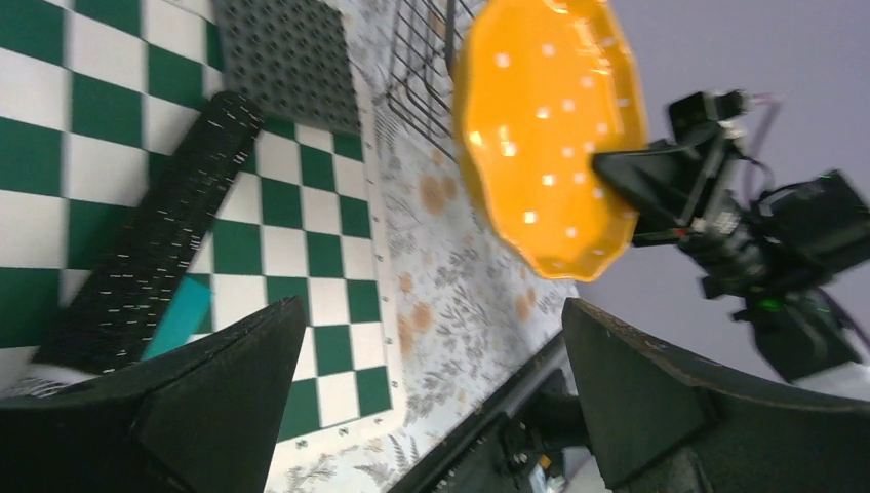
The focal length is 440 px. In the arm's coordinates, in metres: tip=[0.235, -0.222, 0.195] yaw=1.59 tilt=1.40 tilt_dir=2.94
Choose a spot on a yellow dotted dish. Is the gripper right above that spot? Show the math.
Yellow dotted dish: at (548, 100)
Going straight down, the gripper lands at: (184, 361)
Offset right in the picture: about 0.104 m
Offset up in the picture: about 0.159 m
Picture right, in the arm's axes = (cos(yaw), sin(yaw)) = (cos(1.59), sin(1.59)) = (-0.019, 1.000)
Picture up, in the arm's axes = (-sin(yaw), cos(yaw)) = (-1.000, -0.019)
Move = offset right * picture right + offset up * picture up = 0.104 * (-0.019, 1.000) + 0.159 * (-1.000, -0.019) = (-0.161, 0.101) m
Goal = tip + move = (0.235, -0.222) + (-0.161, 0.101) = (0.074, -0.121) m
Length of the move = sqrt((-0.161)^2 + 0.101^2) = 0.190 m
Lined up (within 0.02 m)? 0.190 >= 0.02, so no
